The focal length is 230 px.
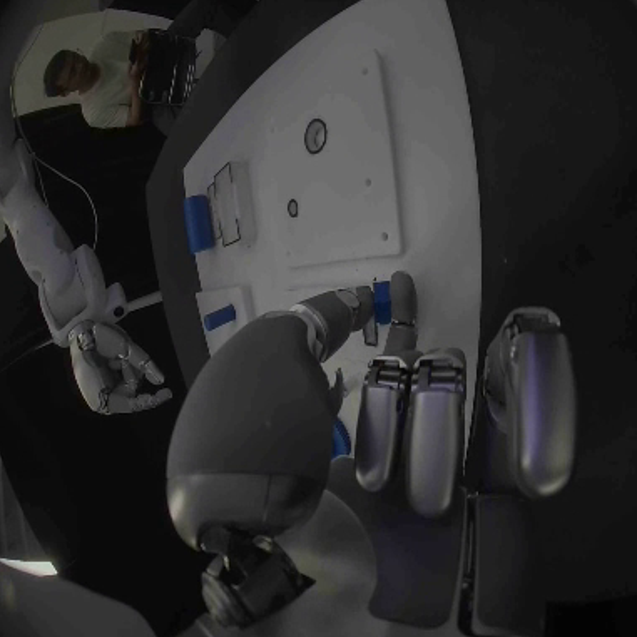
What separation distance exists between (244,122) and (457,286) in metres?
0.24

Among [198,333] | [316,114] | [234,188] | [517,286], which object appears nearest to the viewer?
[517,286]

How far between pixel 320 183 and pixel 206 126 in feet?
0.80

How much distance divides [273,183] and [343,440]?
20.7cm

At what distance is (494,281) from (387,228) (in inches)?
2.96

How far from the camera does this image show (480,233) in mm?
110

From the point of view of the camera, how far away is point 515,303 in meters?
0.11

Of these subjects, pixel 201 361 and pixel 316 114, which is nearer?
pixel 316 114

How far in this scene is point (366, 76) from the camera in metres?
0.12

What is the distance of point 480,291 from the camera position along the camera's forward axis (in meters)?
0.12

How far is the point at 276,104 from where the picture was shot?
16.9cm

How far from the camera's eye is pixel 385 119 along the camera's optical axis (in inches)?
4.72

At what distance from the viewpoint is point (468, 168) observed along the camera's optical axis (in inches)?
4.07

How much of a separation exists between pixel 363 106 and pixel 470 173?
0.258 feet

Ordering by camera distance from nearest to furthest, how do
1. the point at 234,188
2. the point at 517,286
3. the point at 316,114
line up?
the point at 517,286
the point at 316,114
the point at 234,188

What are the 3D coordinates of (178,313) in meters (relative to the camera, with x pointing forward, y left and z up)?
(0.495, 0.342, 0.012)

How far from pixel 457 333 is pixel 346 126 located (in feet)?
0.45

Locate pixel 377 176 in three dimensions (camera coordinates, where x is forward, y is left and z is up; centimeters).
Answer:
(13.3, -3.6, 7.5)

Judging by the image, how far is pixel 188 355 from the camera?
0.52 m

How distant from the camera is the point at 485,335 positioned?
0.12 metres

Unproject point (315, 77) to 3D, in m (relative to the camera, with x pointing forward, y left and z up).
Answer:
(0.141, 0.007, 0.152)

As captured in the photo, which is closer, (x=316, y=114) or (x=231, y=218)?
(x=316, y=114)

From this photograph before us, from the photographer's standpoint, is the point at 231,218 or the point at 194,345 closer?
the point at 231,218
